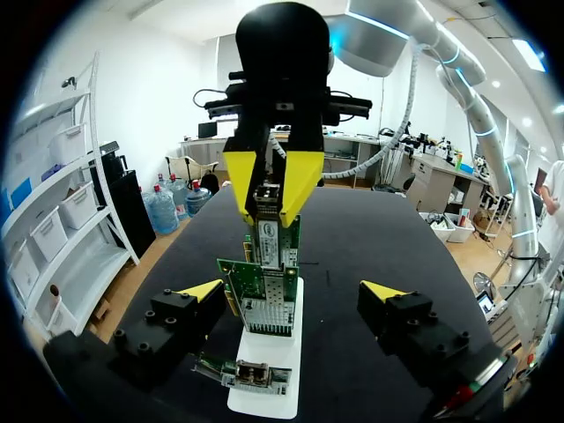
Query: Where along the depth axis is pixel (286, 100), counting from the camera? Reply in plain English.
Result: The camera's distance to pixel (286, 100) comes out to 13.8 cm.
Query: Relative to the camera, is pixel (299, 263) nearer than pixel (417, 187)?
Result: Yes.
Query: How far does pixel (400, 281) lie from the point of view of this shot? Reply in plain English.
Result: The picture puts pixel (400, 281) at a depth of 29.2 cm.
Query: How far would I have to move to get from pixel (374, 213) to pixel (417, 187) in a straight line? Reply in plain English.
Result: The distance separating pixel (374, 213) and pixel (417, 187) is roughly 161.0 cm.
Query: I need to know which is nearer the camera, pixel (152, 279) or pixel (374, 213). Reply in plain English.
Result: From the camera's viewpoint, the closer of pixel (152, 279) and pixel (374, 213) is pixel (152, 279).
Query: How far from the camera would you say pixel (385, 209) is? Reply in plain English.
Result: The camera sees pixel (385, 209) at a depth of 52.6 cm.
